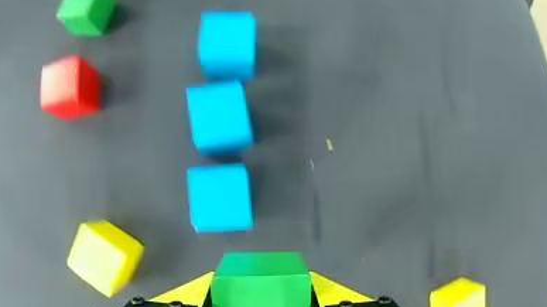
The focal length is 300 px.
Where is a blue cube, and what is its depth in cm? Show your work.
Position in the image: (216, 188)
Endpoints: (217, 165), (222, 231)
Size in pixels = √((222 − 217)² + (231 − 165)²) = 66 px
True size ≈ 3.4 cm
Depth = focal length × true size ÷ size in pixels = 300 × 3.4 ÷ 66 = 15.5 cm
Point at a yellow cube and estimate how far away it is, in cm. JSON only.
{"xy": [103, 256], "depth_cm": 14.0}
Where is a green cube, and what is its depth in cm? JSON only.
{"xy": [257, 290], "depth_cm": 8.3}
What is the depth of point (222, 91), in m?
0.154
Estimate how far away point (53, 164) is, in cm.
17.1
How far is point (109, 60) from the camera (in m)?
0.180
